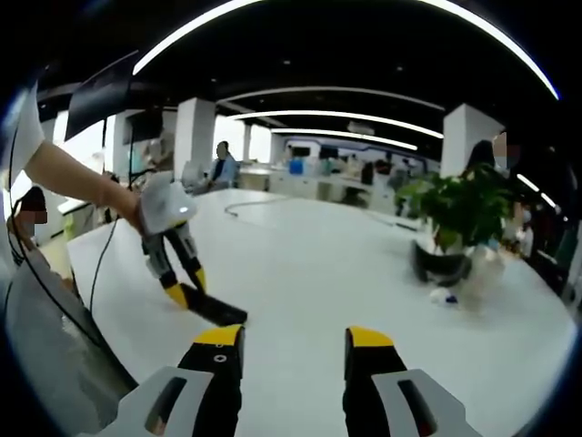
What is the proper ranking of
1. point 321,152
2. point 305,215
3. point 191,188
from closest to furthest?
point 305,215
point 191,188
point 321,152

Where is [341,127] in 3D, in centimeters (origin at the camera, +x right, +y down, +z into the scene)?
(127.5, -276.2, 430.4)

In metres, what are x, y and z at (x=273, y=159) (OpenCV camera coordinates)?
(-0.488, -1.959, 4.738)

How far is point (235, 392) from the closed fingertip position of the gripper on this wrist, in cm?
7.9

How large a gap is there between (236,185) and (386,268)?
267.3 cm

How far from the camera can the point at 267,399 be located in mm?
154

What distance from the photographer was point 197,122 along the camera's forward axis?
9.644 feet

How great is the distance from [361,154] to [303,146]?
147.8 centimetres

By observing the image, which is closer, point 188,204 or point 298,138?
point 188,204

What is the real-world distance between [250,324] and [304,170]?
3302mm

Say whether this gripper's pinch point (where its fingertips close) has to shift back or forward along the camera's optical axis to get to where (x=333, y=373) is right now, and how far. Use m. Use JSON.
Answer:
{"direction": "forward", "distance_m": 0.063}

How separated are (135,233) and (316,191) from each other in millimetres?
2354

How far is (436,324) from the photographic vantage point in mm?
255

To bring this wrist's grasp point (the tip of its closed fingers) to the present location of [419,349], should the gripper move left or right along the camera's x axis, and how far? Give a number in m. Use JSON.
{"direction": "right", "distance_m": 0.188}

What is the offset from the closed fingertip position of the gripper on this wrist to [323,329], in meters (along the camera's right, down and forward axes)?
(0.036, 0.087, 0.137)

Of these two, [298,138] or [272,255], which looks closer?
[272,255]

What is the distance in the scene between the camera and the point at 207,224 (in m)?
0.624

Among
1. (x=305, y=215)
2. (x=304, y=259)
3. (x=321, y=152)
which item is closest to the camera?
(x=304, y=259)

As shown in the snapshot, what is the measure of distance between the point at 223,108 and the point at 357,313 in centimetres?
494.4

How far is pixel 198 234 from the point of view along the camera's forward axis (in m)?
0.540

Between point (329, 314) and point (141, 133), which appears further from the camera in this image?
point (141, 133)

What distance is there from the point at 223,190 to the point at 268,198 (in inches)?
14.78

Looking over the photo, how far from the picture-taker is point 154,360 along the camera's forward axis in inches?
6.37

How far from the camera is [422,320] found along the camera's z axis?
27.0 cm

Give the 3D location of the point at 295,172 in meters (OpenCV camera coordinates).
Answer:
(0.055, -1.115, 3.315)

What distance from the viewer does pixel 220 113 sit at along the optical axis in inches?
148.73

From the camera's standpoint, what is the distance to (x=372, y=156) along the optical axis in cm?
412.6
